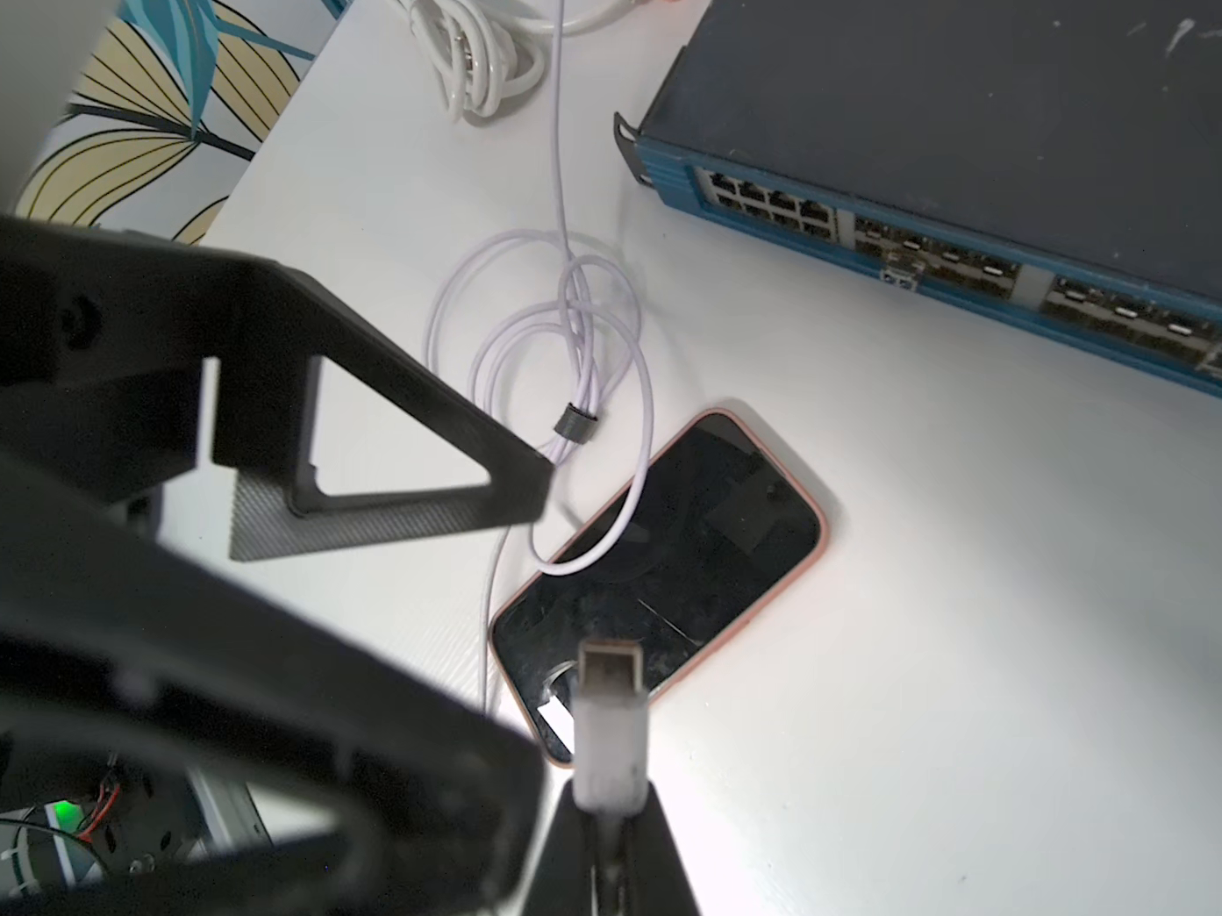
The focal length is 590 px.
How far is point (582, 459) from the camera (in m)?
0.29
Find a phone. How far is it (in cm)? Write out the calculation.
Position in the image: (727, 532)
Endpoints: (519, 704), (780, 465)
Size in pixels = √((780 − 519)² + (704 − 465)²) = 354 px
True size ≈ 14.9 cm
Depth = focal length × true size / size in pixels = 590 × 14.9 / 354 = 24.8 cm
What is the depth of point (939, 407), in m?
0.23
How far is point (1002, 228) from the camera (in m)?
0.19
